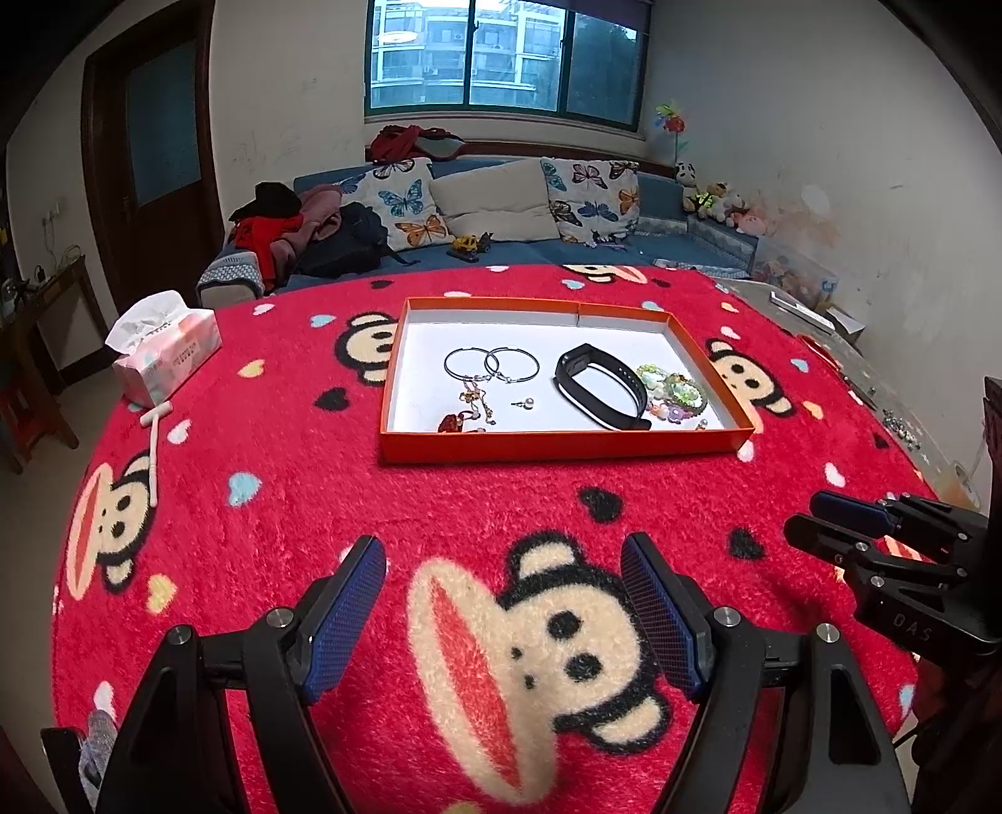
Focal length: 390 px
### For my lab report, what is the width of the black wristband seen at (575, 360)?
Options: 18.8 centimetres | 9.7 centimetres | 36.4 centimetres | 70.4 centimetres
9.7 centimetres

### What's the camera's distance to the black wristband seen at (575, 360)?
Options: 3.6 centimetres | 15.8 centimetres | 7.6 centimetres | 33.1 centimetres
33.1 centimetres

